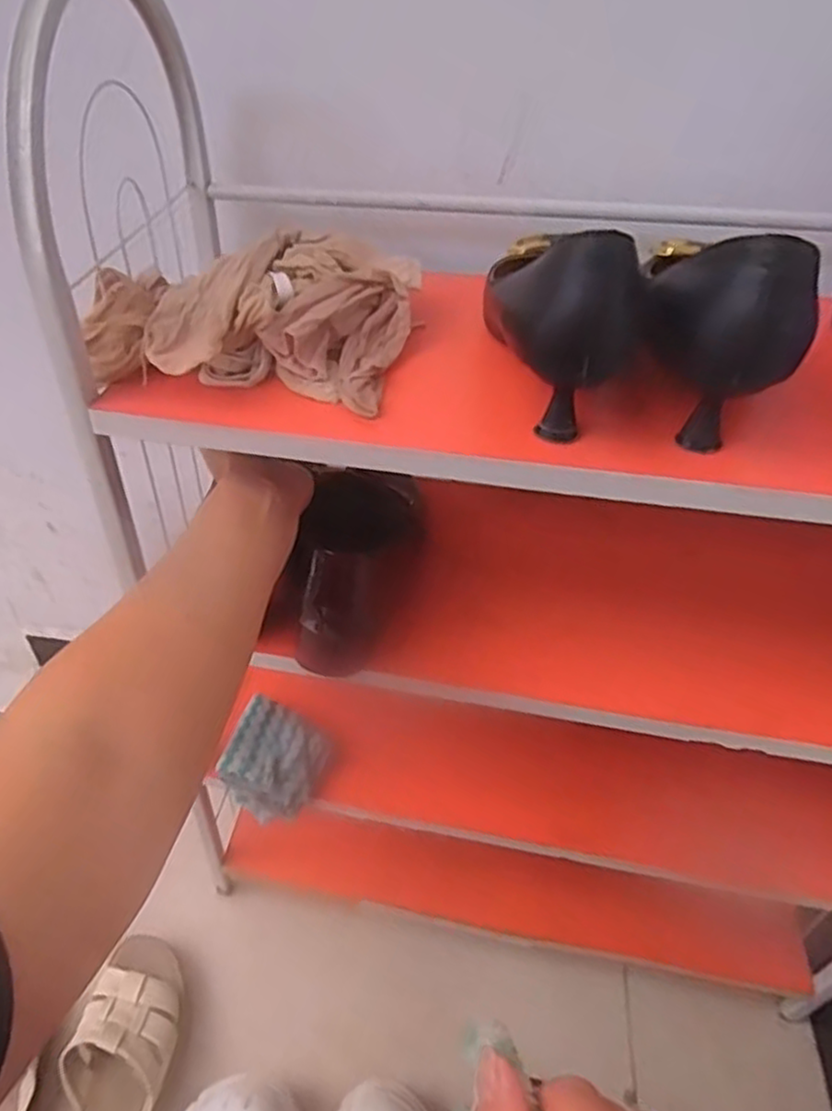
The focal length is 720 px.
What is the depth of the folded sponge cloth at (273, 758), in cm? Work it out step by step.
Endpoints: (299, 713), (248, 811)
Real size ≈ 10.1 cm
Apparent size = √((299 - 248)² + (811 - 713)²) = 110 px
Depth = focal length × real size / apparent size = 720 × 10.1 / 110 = 66.1 cm
